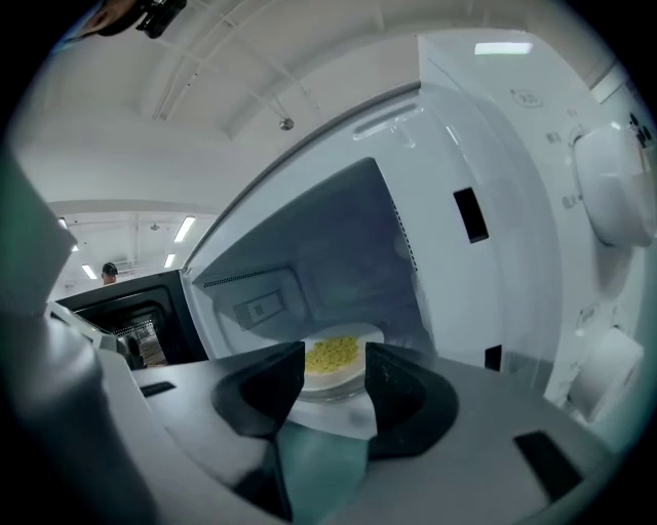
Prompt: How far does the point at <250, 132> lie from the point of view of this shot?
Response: 79 in.

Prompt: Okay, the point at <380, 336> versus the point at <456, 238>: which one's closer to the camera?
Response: The point at <456, 238>.

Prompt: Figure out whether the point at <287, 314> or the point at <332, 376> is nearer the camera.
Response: The point at <332, 376>.

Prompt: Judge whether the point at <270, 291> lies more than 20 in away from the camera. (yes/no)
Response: No.

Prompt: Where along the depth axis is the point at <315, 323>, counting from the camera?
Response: 16 in.

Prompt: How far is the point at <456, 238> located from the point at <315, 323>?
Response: 15 in.

